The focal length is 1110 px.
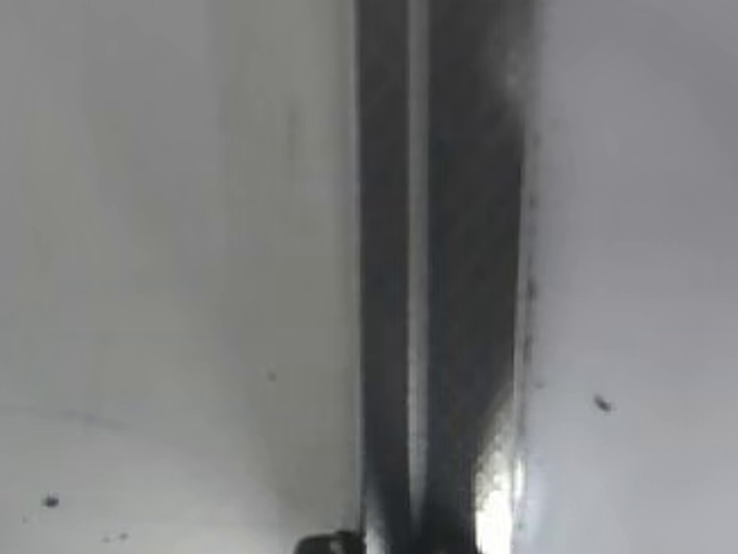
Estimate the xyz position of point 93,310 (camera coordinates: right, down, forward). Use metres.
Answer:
(-0.029, 0.004, 0.116)

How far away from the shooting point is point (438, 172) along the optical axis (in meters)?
0.11

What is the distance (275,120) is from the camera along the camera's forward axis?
109mm

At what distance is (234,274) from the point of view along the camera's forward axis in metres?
0.12

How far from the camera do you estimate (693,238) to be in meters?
0.11

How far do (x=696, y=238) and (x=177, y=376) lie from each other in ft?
0.18

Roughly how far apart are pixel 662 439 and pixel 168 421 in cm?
5.4

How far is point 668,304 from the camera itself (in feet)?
0.38

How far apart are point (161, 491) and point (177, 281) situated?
1.02 inches

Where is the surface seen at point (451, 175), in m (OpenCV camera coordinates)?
(0.008, -0.010, 0.111)

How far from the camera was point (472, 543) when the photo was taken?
0.13m

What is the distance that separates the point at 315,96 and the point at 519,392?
3.8 cm

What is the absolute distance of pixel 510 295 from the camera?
0.378ft

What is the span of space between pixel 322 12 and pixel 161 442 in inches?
1.96

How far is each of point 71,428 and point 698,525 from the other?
71 mm

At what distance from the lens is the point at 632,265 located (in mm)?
114

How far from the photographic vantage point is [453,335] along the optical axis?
117 mm

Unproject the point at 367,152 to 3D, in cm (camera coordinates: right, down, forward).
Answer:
(0.0, -1.2, 11.0)
